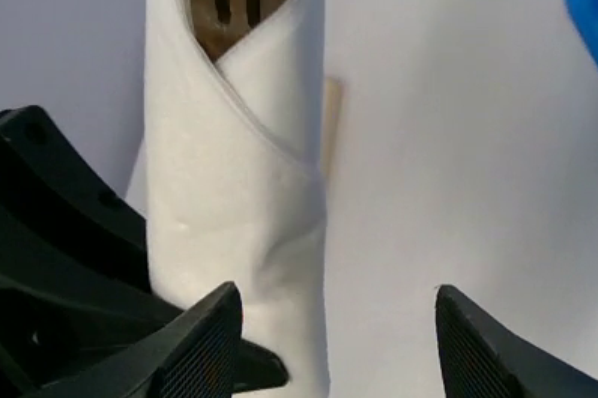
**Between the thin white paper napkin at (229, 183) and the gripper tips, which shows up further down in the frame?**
the gripper tips

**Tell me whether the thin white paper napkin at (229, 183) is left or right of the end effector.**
left

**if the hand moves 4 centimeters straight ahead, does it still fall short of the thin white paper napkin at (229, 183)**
no

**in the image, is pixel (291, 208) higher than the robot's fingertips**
yes

